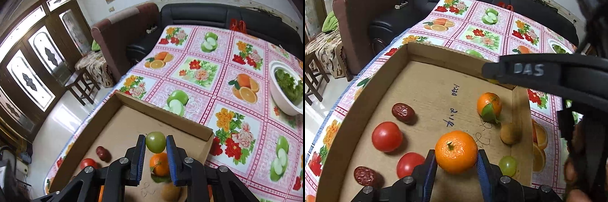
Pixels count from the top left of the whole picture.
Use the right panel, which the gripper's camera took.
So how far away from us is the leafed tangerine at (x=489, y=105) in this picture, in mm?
163 mm
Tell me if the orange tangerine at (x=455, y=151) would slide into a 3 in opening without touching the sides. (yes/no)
yes
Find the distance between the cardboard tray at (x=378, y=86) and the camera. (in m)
0.164 m
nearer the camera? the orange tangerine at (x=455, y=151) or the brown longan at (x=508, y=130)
the orange tangerine
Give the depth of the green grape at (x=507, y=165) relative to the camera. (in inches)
5.5 in
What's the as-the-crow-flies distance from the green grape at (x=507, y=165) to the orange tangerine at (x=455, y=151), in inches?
2.9 in
